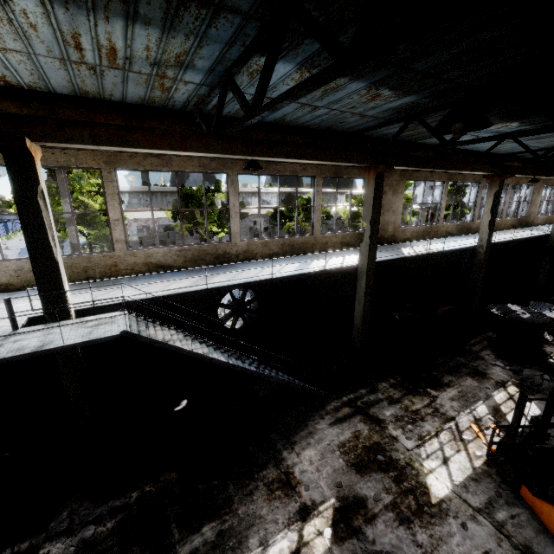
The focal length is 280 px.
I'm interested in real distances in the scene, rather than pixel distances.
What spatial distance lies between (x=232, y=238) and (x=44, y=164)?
19.8 feet

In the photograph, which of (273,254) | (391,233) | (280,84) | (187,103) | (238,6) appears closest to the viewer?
(238,6)

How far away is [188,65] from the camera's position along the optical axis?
6.20 m

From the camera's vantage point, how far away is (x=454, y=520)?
19.7 feet

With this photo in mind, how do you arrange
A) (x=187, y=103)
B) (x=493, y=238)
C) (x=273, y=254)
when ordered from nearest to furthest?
1. (x=187, y=103)
2. (x=273, y=254)
3. (x=493, y=238)

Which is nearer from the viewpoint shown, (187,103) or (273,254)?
(187,103)

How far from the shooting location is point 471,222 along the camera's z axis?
1942cm

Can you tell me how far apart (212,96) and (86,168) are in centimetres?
440

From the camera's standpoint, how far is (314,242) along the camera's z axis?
13.2 metres

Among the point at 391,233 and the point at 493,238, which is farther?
the point at 493,238

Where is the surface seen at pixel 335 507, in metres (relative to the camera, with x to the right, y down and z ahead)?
(1.32, 5.22, 6.27)

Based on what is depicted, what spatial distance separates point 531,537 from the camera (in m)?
5.71

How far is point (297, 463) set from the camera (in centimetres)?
730

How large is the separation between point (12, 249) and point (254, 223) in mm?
34311

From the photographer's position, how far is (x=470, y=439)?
314 inches

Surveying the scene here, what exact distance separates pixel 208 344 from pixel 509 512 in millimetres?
8029

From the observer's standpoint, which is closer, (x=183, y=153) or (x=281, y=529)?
(x=281, y=529)

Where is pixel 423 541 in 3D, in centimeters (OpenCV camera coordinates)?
(299, 540, 565)

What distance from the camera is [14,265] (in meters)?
8.06

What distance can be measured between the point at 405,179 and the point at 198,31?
522 inches

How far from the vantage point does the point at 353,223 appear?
35.4 m

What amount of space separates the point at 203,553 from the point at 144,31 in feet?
32.5

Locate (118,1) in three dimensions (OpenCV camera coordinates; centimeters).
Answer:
(-241, -419, 421)
